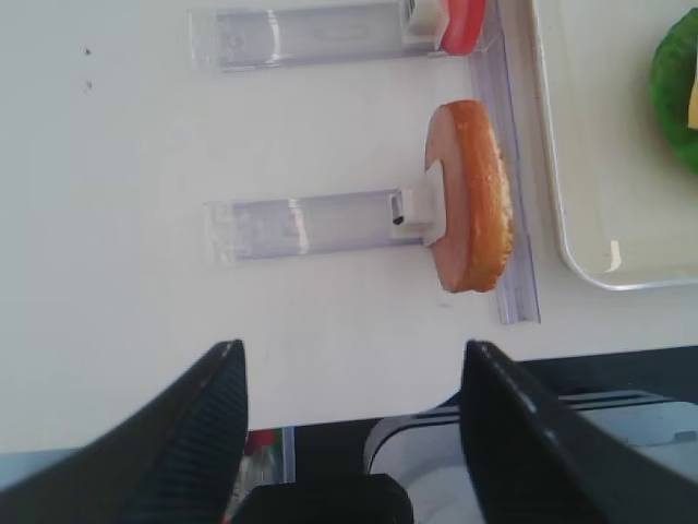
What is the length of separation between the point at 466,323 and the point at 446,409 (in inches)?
1.99

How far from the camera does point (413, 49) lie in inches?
12.87

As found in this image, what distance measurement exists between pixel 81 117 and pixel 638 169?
1.090 ft

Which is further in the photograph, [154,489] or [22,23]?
[22,23]

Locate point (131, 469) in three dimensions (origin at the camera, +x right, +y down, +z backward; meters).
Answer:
(-0.028, 0.029, -0.069)

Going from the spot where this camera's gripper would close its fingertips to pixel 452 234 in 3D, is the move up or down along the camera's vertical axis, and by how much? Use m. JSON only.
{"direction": "up", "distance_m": 0.030}

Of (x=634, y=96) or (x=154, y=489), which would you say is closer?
(x=154, y=489)

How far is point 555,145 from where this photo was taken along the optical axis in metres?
0.325

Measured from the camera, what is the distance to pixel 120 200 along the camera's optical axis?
310 mm

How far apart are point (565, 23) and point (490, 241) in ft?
0.621

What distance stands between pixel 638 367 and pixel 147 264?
0.295 m

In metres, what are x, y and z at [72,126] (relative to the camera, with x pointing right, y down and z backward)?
(-0.161, -0.065, -0.314)

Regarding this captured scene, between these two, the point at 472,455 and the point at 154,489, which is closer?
the point at 154,489

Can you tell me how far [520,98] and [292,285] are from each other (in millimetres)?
178

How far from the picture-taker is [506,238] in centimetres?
22.2

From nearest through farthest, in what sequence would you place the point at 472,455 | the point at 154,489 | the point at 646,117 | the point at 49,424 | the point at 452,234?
1. the point at 154,489
2. the point at 472,455
3. the point at 452,234
4. the point at 49,424
5. the point at 646,117

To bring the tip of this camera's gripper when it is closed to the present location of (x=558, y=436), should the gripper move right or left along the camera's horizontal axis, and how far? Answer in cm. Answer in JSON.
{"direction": "right", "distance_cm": 3.0}

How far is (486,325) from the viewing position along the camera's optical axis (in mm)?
311

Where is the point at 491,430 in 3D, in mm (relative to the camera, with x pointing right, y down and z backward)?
(26, 35, -98)

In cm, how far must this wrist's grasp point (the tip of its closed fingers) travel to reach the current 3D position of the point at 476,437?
3.0

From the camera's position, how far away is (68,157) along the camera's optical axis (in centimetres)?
31.1

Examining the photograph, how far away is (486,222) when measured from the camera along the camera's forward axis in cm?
22.0

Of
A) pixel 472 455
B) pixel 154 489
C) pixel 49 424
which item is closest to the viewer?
pixel 154 489

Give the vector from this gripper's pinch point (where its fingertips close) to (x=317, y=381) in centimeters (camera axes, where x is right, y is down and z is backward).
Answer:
(-1.9, 5.3, -18.3)

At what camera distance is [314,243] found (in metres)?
0.312

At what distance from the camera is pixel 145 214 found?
310 mm

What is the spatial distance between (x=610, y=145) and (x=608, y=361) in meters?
0.130
